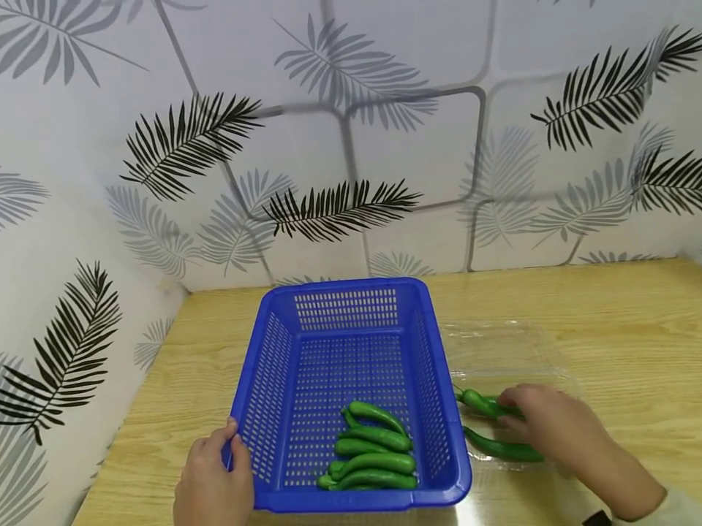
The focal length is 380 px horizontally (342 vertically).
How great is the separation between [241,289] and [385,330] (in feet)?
1.11

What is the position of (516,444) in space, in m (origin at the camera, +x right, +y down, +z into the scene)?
(0.202, 0.245, 0.465)

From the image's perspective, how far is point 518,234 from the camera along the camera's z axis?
67.5cm

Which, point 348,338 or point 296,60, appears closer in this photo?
point 296,60

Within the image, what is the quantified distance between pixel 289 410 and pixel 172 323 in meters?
0.34

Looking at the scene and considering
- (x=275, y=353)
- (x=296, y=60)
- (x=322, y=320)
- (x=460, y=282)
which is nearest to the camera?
(x=296, y=60)

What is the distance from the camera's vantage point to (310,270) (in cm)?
77.1

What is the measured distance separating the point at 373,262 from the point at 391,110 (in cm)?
32.4

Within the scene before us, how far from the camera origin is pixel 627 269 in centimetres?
72.3

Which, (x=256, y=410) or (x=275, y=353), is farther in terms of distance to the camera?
(x=275, y=353)

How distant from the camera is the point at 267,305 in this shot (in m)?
0.60

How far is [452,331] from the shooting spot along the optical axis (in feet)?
2.10

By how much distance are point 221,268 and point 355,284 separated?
290 mm

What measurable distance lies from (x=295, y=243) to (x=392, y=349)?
0.28 m

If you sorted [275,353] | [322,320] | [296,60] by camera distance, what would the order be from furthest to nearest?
[322,320], [275,353], [296,60]

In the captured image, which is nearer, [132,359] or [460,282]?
[132,359]

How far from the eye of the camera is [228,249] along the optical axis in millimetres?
688

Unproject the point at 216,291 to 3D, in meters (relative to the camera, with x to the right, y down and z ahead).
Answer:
(-0.292, 0.069, 0.810)

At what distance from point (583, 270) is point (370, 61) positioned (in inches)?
22.64

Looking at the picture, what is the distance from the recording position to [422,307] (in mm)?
558

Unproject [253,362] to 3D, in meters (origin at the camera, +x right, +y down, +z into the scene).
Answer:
(-0.135, 0.152, 0.514)

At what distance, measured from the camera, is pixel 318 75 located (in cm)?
48.2

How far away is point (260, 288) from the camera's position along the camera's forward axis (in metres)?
0.80
